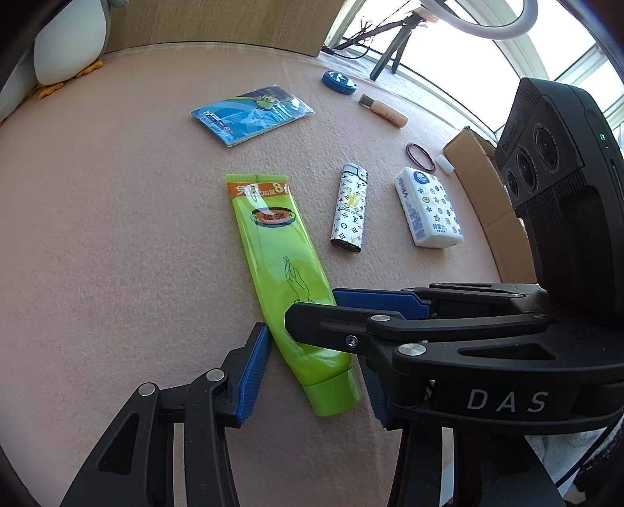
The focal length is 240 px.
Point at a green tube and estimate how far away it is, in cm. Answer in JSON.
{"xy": [284, 265], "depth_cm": 13.2}
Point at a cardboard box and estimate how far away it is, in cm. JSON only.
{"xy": [468, 152], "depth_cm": 28.1}
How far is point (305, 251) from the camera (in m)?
0.14
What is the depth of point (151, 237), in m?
0.12
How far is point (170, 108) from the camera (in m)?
0.15
